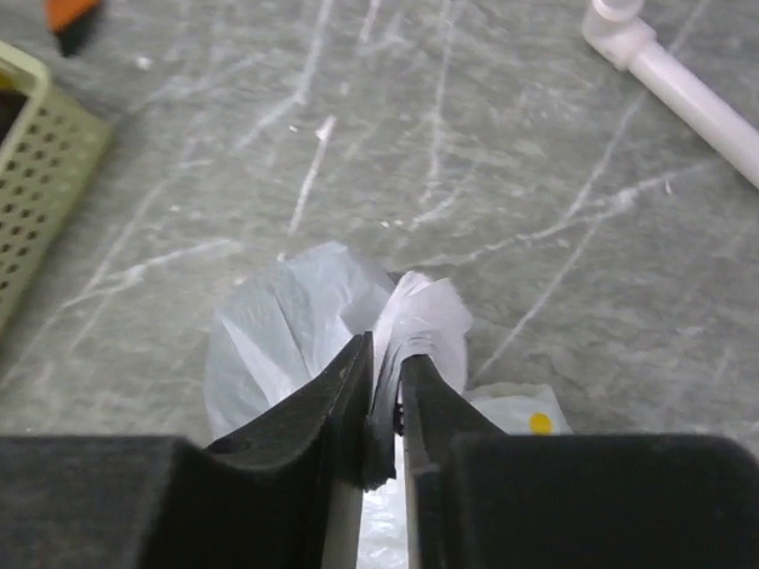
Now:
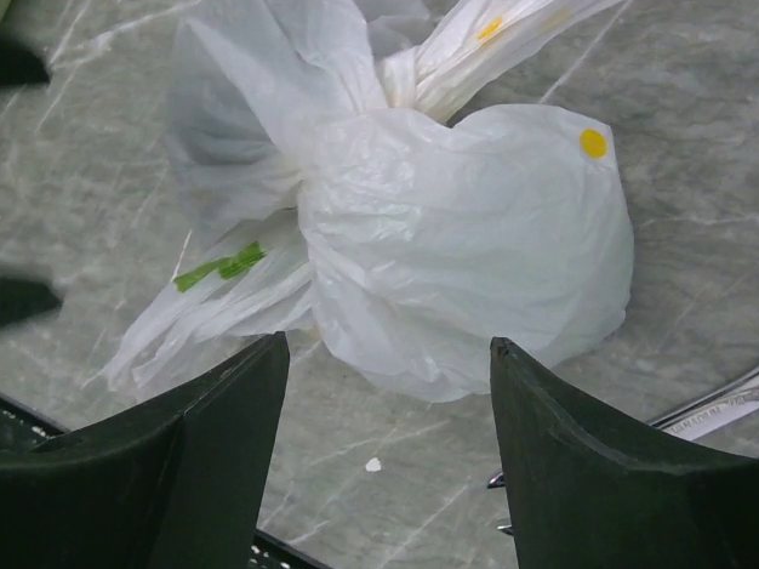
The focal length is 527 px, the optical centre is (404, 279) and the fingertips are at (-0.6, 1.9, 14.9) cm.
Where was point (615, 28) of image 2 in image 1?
[569, 273]
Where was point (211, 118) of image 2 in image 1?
[244, 403]
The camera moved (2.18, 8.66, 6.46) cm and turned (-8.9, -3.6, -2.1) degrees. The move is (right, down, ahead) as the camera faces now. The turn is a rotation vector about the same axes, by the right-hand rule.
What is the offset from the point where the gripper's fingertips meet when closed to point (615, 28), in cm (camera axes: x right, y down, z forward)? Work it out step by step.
Match in image 1: (569, 273)
Lens distortion: small
With the camera's turn undone = (569, 273) rotated by (8.9, 3.6, 2.1) degrees = (610, 196)
Parallax in y = 196 - 28 = 168 px
Pixels from centre = 196 - 279 = -83 px
Depth = (focal length × move down - pixels from centre × move ahead) / parallax = (527 × 8.66 - (-83) × 6.46) / 168 = (4563.82 - (-536.18)) / 168 = 5100 / 168 = 30.4 cm
Right of the camera ≈ 12.3 cm
Down from the camera ≈ -14.6 cm
From the fingertips = (right, down, depth) - fingertips = (12.3, -14.6, 30.4) - (-0.6, 1.9, 14.9) = (12.9, -16.5, 15.5) cm
Would the fingertips close on that exact spot? no
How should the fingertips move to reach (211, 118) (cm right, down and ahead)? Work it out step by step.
Match in image 1: (244, 403)
Lens distortion: small
With the camera's turn undone = (244, 403) rotated by (8.9, 3.6, 2.1) degrees = (280, 313)
Parallax in y = 313 - 118 = 195 px
Pixels from centre = 313 - 279 = 34 px
Depth = (focal length × move down - pixels from centre × move ahead) / parallax = (527 × 8.66 - 34 × 6.46) / 195 = (4563.82 - 219.64) / 195 = 4344.18 / 195 = 22.3 cm
Right of the camera = (x - centre x) × depth / focal length = (211 - 404) × 22.3 / 527 = -8.2 cm
Down from the camera = (y - centre y) × depth / focal length = (118 - 279) × 22.3 / 527 = -6.8 cm
From the fingertips = (right, down, depth) - fingertips = (-8.2, -6.8, 22.3) - (-0.6, 1.9, 14.9) = (-7.6, -8.7, 7.4) cm
Would the fingertips close on that exact spot? no
